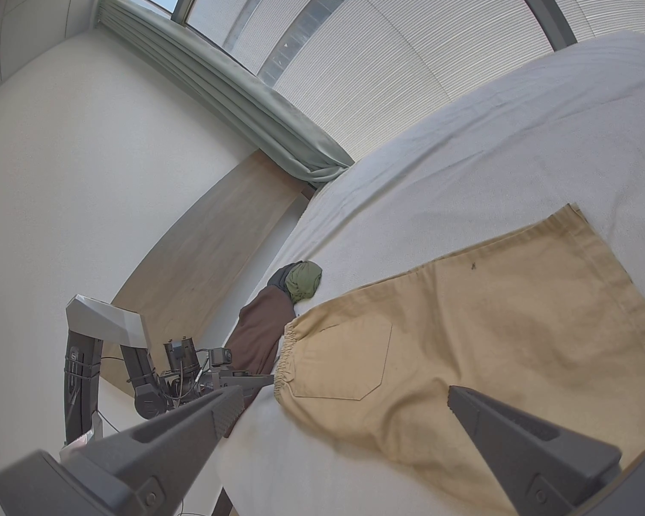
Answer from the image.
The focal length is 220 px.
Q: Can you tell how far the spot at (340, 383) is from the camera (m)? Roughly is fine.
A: 0.24 m
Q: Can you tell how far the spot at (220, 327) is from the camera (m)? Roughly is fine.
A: 0.91 m
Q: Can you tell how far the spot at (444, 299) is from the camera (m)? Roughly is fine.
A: 0.23 m
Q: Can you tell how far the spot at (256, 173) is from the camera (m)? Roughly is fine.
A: 1.28 m
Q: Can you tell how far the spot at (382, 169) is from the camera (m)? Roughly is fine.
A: 0.78 m
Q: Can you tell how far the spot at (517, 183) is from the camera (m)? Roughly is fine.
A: 0.25 m
